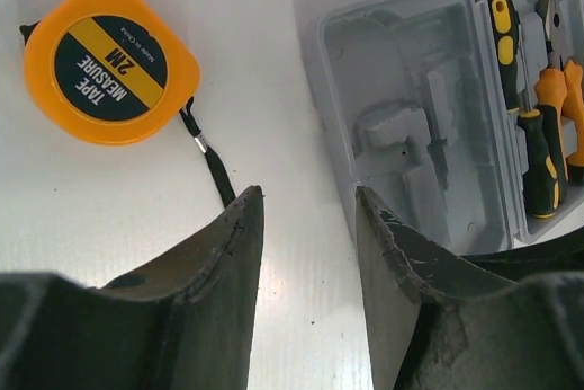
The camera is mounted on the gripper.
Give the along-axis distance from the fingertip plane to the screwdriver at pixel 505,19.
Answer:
About 16.3 centimetres along the axis.
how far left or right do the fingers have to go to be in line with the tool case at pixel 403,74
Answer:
I'd say 5.7 centimetres right.
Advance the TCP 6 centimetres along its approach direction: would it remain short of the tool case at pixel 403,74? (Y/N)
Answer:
Y
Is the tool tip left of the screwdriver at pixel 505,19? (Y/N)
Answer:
Y
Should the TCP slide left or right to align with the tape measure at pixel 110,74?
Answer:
Looks like left.
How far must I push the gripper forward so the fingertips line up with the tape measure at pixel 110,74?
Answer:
4.8 centimetres in the pointing direction.
